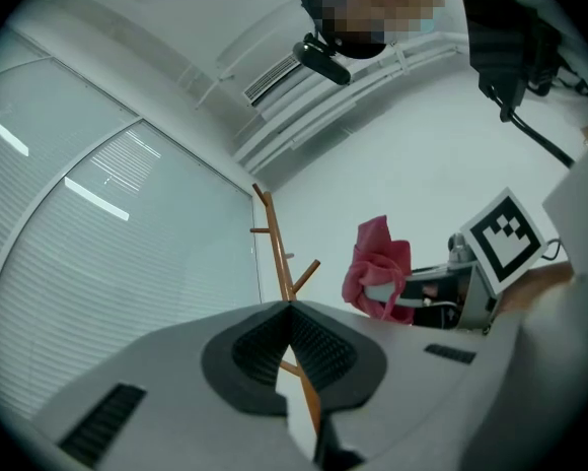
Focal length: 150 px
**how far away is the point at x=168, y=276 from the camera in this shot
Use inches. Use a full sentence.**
The point at x=168, y=276 lies at roughly 19.0 inches from the camera.

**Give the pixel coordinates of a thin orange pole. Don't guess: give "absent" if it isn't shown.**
x=274, y=242

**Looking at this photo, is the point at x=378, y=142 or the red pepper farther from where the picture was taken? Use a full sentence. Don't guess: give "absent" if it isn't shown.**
absent

